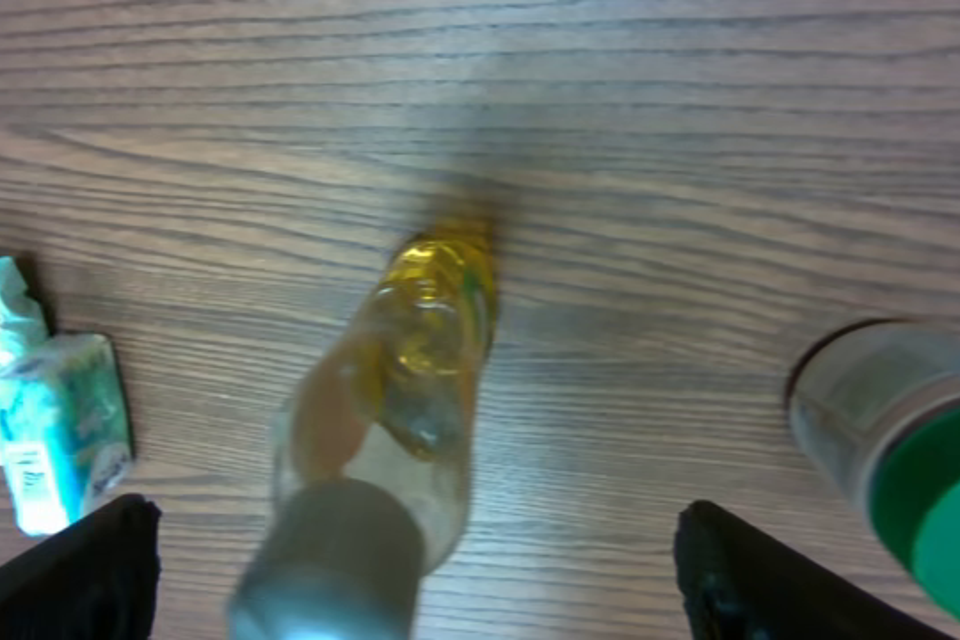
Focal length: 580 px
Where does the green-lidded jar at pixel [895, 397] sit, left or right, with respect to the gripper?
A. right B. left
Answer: A
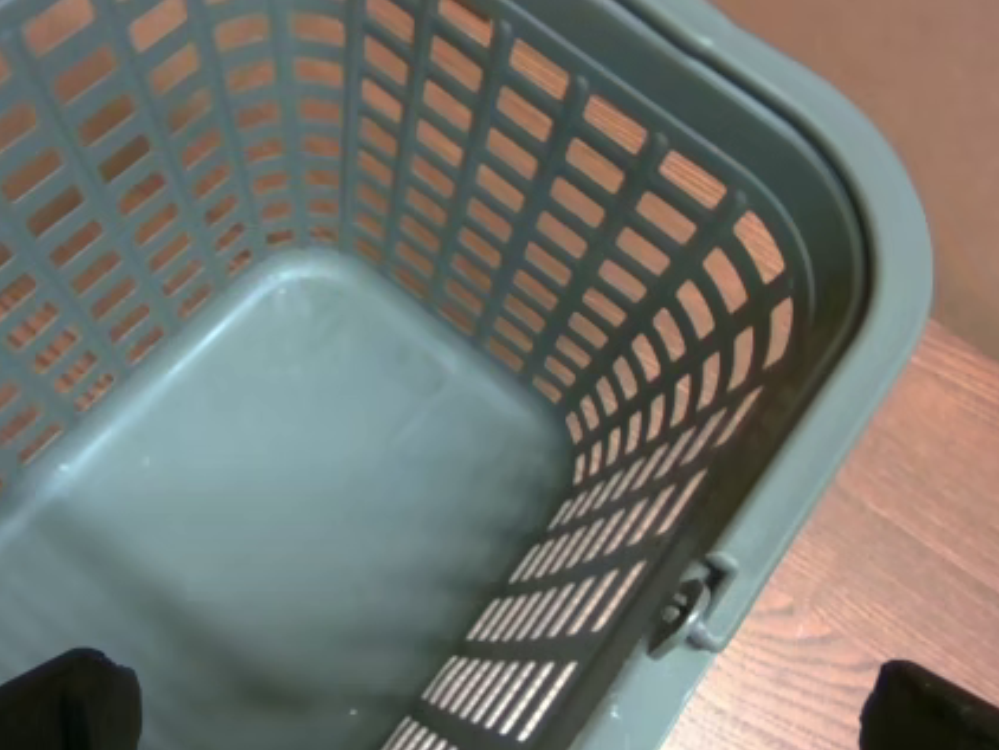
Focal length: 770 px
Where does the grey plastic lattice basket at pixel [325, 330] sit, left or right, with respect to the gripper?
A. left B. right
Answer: A
